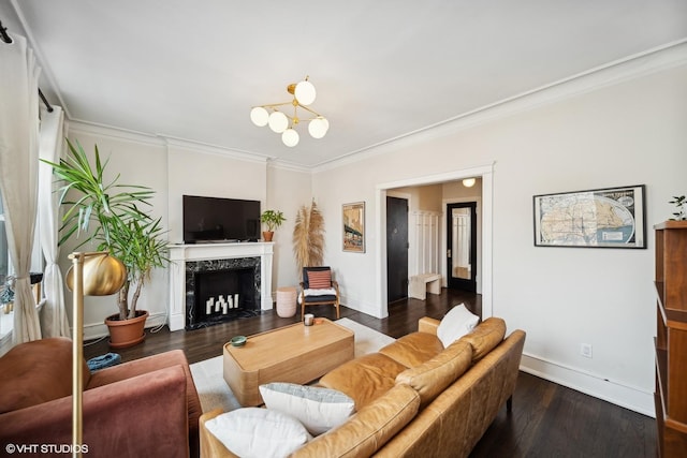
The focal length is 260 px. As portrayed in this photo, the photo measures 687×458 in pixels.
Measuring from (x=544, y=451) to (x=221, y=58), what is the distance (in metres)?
3.73

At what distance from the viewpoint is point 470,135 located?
3.13 m

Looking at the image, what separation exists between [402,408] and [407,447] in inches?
5.5

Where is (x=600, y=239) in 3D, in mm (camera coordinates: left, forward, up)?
(-2278, 2262, -95)

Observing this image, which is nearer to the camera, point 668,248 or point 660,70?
point 668,248

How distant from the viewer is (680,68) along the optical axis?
1984 mm

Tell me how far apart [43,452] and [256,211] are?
12.4 feet

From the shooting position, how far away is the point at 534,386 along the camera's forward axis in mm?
2432

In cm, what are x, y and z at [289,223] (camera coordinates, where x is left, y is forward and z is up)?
(114, 537, 11)

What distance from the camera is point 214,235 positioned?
13.6ft

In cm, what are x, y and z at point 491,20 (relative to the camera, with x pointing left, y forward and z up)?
(-99, 171, 139)

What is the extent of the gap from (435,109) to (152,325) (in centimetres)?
491

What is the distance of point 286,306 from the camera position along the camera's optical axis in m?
4.31

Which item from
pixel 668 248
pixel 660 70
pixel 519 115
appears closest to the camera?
pixel 668 248

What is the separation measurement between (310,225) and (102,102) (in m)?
3.49

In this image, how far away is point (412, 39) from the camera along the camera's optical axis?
1.87 m

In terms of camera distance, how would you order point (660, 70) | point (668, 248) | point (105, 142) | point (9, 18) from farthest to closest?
point (105, 142) → point (660, 70) → point (9, 18) → point (668, 248)

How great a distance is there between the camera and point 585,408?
7.02 ft

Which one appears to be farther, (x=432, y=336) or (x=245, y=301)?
(x=245, y=301)

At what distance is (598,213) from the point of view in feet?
7.47

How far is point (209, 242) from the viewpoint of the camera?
417cm

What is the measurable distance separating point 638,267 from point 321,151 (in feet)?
13.4
